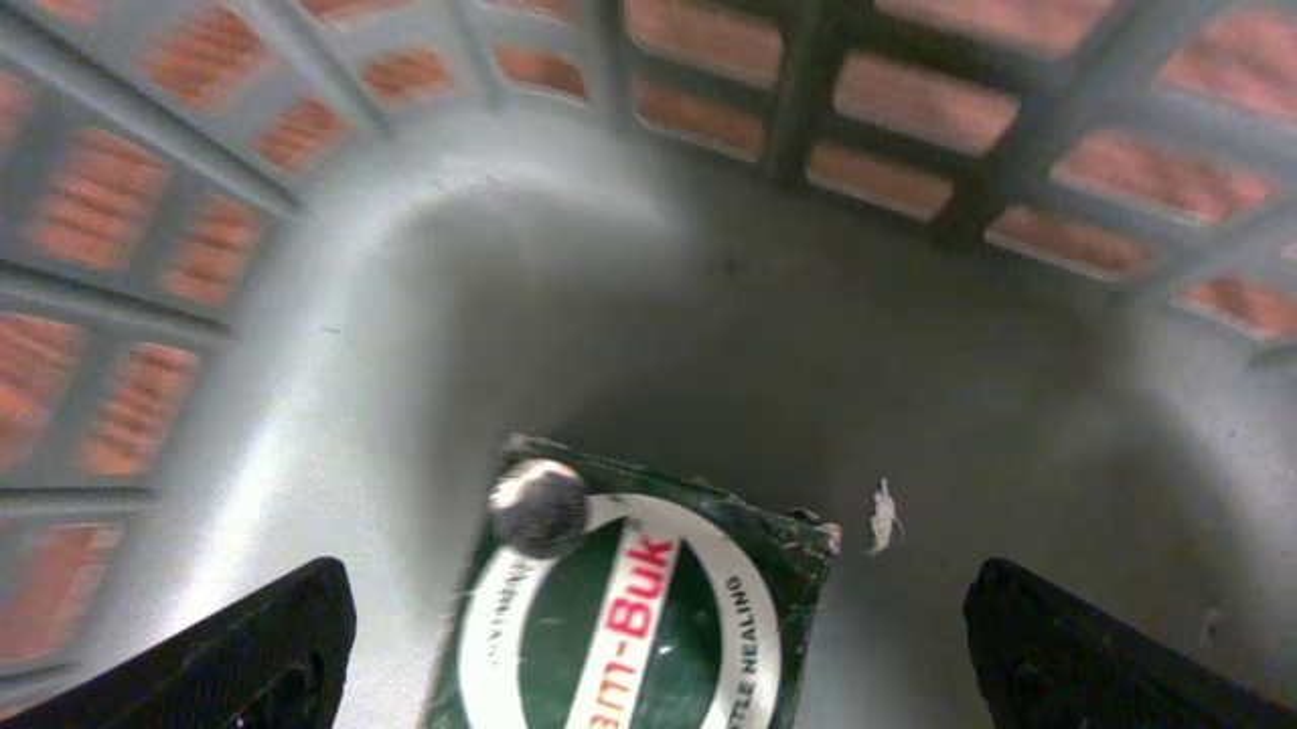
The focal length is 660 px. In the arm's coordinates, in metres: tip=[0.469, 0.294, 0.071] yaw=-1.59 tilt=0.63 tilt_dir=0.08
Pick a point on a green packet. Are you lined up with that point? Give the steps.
Green packet: pixel (641, 634)
Spot straight below the gripper: (657, 577)
Offset right in the image ≈ -0.003 m
Offset up in the image ≈ -0.010 m
Image right, in the arm's axes = (cos(yaw), sin(yaw)) = (cos(-1.59), sin(-1.59)) = (-0.019, -1.000)
Image up, in the arm's axes = (-sin(yaw), cos(yaw)) = (1.000, -0.019)
Move = offset right × image right + offset up × image up = -0.003 × (-0.019, -1.000) + (-0.010) × (1.000, -0.019) = (-0.010, 0.003) m
New position = tip + move = (0.469, 0.294) + (-0.010, 0.003) = (0.459, 0.297) m
Distance to move = √((-0.010)² + 0.003²) = 0.010 m
Lined up (within 0.02 m)? 0.010 < 0.02, so yes
